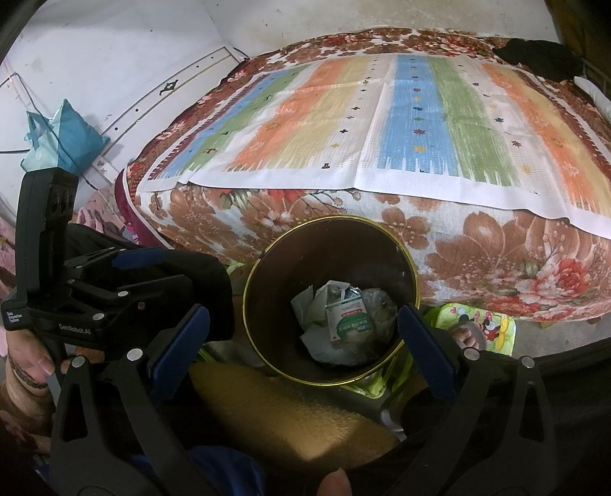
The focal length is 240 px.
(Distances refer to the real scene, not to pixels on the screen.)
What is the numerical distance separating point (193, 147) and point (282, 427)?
717 millimetres

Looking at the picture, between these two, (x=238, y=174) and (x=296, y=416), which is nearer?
(x=296, y=416)

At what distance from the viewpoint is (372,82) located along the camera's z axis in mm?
529

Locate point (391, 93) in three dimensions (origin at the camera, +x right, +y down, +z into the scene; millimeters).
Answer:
(218, -363, 462)

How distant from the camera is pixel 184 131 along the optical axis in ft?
2.53

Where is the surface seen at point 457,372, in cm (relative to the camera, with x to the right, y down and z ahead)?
(5.1, 4.4, 5.6)

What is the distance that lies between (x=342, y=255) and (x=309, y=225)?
0.10 metres

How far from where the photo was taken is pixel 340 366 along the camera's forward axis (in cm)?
39.1

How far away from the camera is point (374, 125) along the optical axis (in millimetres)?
386

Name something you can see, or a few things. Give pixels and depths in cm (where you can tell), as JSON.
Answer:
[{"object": "striped cloth", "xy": [382, 114], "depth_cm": 40.9}, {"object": "teal bag", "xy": [57, 134]}, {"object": "bed", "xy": [516, 247]}, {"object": "cartoon mat", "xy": [477, 321], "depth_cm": 40.1}, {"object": "green-and-white medicine box", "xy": [349, 321], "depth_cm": 37.5}]

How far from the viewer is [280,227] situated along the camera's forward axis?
0.43 meters

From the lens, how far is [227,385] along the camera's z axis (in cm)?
28.8

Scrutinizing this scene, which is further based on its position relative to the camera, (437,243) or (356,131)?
(356,131)

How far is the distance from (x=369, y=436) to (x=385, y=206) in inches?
12.34

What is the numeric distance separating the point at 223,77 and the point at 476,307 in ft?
5.50

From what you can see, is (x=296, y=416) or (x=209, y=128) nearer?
(x=296, y=416)

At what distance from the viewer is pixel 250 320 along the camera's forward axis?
0.32 metres

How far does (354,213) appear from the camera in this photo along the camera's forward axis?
13.39 inches
